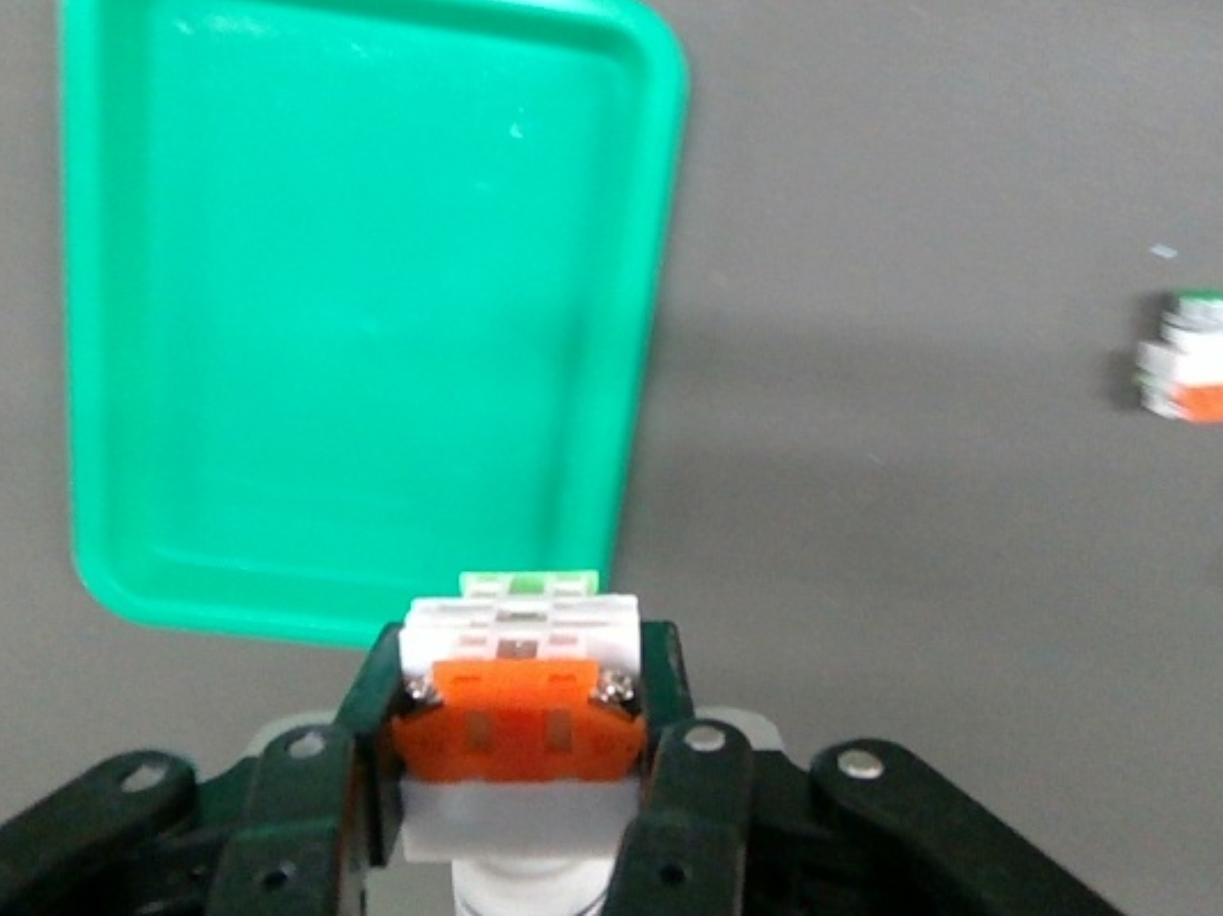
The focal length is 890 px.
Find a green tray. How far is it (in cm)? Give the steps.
Pixel: (368, 182)
Edge pixels: (68, 258), (644, 346)
Size in the image = sqrt((644 - 68)^2 + (346 - 258)^2) = 583 px
Actual size ≈ 26.4 cm
Distance = focal length * actual size / size in the image = 890 * 26.4 / 583 = 40.3 cm
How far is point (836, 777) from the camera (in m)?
0.11
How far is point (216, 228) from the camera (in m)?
0.42
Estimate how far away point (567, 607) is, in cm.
14.4
